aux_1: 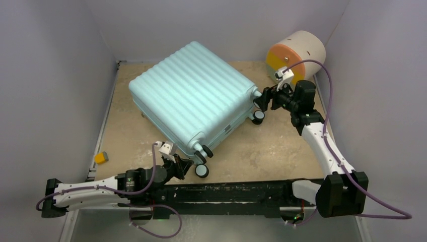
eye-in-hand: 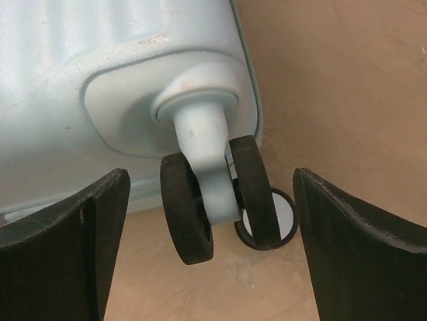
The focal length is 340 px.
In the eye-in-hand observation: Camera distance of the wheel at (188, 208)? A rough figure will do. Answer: It's roughly 14 centimeters from the lens.
